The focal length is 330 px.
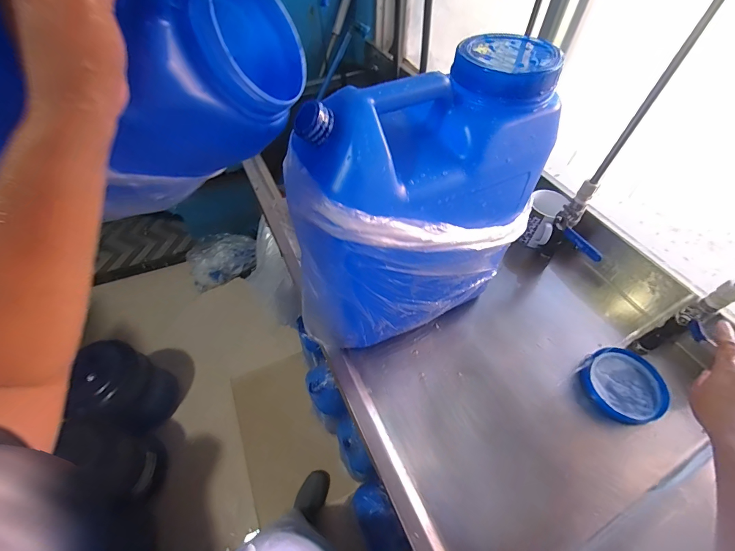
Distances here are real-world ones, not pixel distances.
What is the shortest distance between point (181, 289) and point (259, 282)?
0.859 metres

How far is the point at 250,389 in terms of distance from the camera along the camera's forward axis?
1.545 meters

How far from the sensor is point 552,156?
0.827 meters

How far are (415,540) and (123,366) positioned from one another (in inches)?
46.60

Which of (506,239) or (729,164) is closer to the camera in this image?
(506,239)

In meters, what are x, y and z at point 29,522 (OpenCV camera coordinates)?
(-1.043, 0.760, 1.015)

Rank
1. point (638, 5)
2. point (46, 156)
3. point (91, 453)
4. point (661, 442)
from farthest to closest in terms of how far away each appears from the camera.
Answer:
1. point (91, 453)
2. point (638, 5)
3. point (661, 442)
4. point (46, 156)

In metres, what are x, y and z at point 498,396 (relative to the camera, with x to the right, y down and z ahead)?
(0.227, 0.210, 0.573)

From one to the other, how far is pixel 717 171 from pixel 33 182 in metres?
0.924

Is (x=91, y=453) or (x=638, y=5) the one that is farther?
(x=91, y=453)

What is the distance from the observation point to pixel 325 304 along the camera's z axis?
53.0cm

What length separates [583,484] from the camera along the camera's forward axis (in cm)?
49.2

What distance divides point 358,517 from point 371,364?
0.545 meters

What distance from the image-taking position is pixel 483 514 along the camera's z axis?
485 millimetres

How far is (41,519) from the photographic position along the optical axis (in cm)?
103.7

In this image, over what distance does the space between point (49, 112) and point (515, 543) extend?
2.203 ft

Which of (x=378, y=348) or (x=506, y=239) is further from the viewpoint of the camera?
(x=378, y=348)

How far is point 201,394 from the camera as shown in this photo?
1517 mm

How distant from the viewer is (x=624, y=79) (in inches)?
26.50

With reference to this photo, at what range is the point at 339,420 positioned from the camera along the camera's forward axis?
101.0cm

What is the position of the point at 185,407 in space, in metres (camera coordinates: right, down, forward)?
(-0.819, 0.592, 1.484)

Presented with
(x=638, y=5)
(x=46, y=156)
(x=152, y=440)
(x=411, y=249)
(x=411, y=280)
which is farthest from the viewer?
(x=152, y=440)

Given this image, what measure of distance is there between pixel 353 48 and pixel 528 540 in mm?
1454
